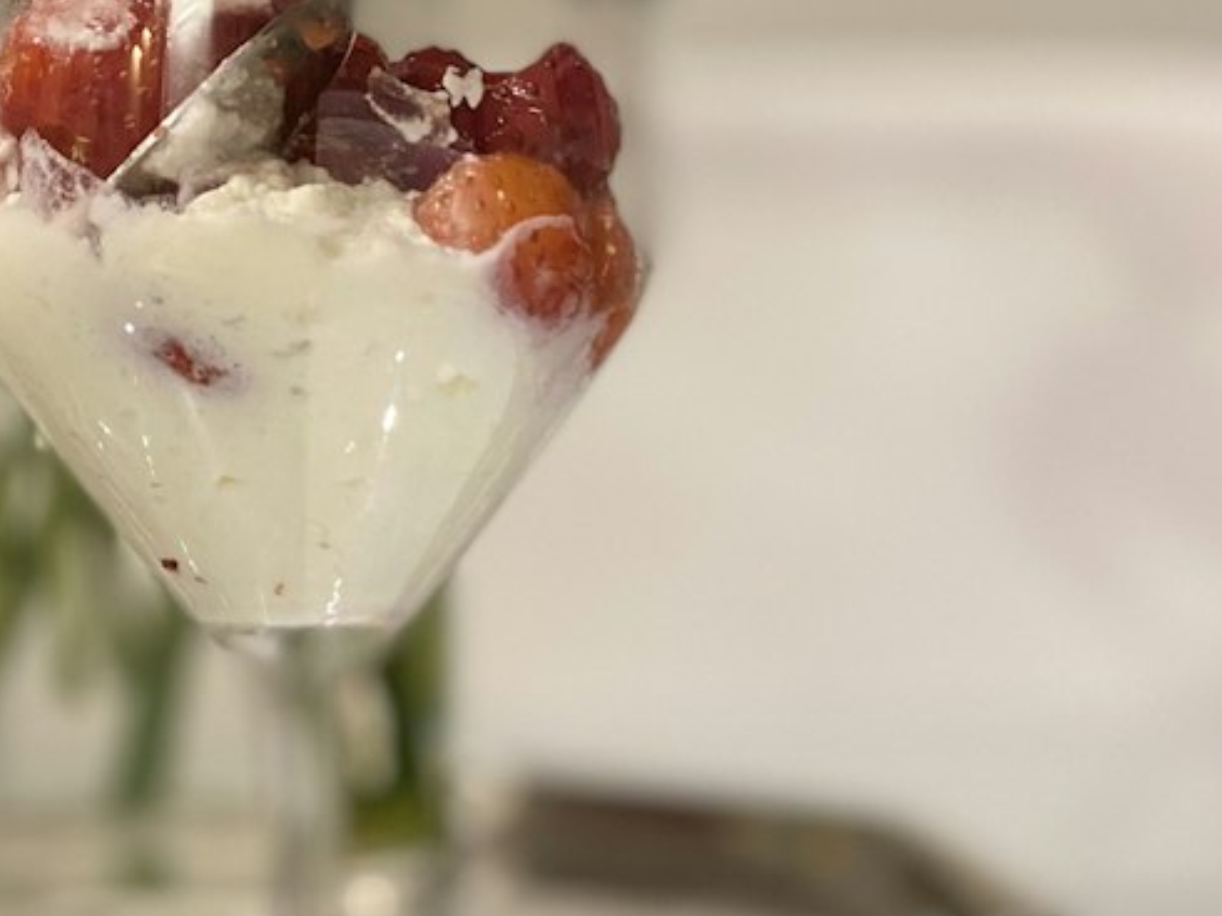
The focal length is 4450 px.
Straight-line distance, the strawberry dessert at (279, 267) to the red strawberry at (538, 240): 30 mm.
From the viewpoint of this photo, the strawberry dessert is 508 mm away.
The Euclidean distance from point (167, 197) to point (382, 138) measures 25 mm.
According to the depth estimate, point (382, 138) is 504 mm from the camera.
